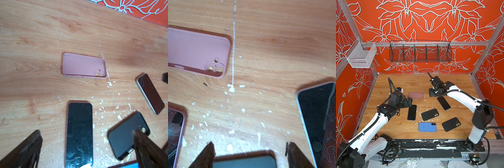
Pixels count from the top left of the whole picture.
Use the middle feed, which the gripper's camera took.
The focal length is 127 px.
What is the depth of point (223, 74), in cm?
24.5
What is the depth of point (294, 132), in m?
0.230
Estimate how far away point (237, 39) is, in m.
0.248
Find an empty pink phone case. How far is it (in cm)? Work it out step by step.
Pixel: (193, 51)
Opposite edges: (189, 71), (198, 30)
Apparent size = sqrt((198 - 189)^2 + (71 - 30)^2) = 42 px
True size: about 8.1 cm
Distance = focal length * true size / apparent size = 127 * 8.1 / 42 = 24.5 cm
